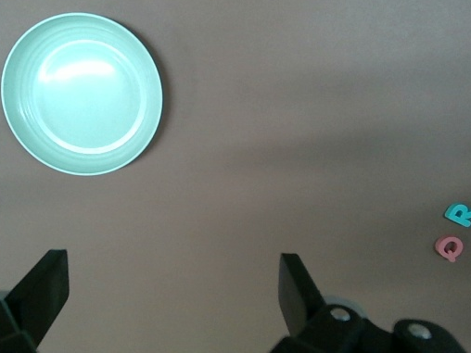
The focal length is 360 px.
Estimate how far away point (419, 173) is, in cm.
47.8
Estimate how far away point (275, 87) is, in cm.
45.9
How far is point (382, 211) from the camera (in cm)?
49.0
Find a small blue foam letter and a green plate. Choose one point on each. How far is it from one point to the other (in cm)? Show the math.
Small blue foam letter: at (458, 213), depth ≈ 48.8 cm
Green plate: at (83, 94), depth ≈ 46.1 cm
Difference in the image plane ≈ 52.9 cm
Depth difference = 48.8 − 46.1 = 2.7 cm
Straight-line distance = √(difference in the image plane² + depth difference²) = √(52.9² + 2.7²) = 53.0 cm
